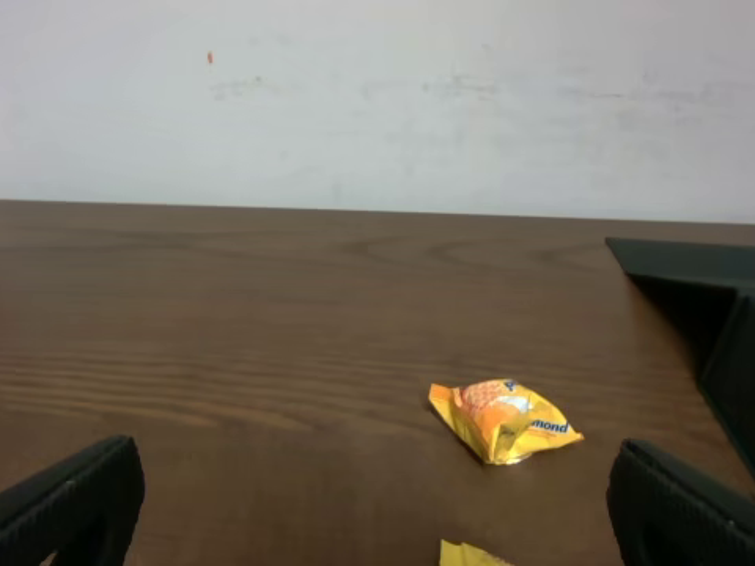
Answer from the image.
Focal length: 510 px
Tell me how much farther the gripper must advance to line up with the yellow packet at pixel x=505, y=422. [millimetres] 151 millimeters.
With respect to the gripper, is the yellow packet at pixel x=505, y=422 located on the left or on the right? Right.
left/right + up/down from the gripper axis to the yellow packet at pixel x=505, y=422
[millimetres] 75 millimeters to the right, 122 millimeters down.
